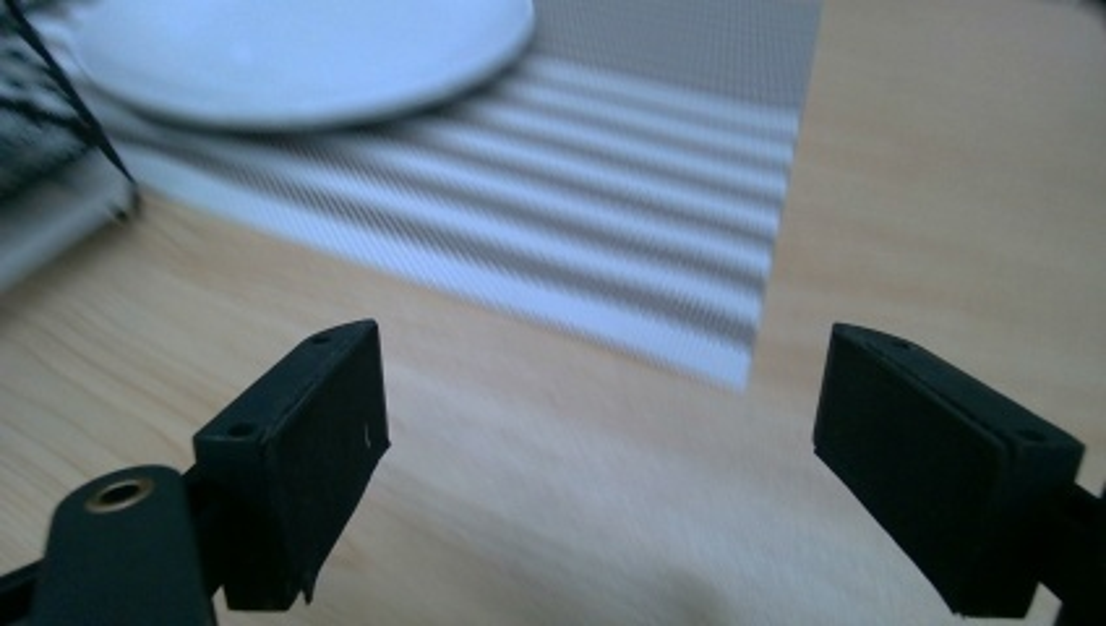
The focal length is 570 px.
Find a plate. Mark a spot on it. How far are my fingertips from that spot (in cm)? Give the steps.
Where the fingertips would meet: at (596, 346), depth ≈ 11.2 cm
Plate: at (220, 63), depth ≈ 25.5 cm
Forward = object depth - fingertip depth = 25.5 - 11.2 = 14.3 cm
Right of the fingertips ≈ -15.9 cm
Down from the fingertips ≈ -12.0 cm
Total distance = √(forward² + right² + down²) = √(14.3² + (-15.9)² + (-12.0)²) = 24.5 cm
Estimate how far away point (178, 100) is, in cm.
21.1
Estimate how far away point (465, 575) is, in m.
0.12
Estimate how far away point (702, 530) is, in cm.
13.1
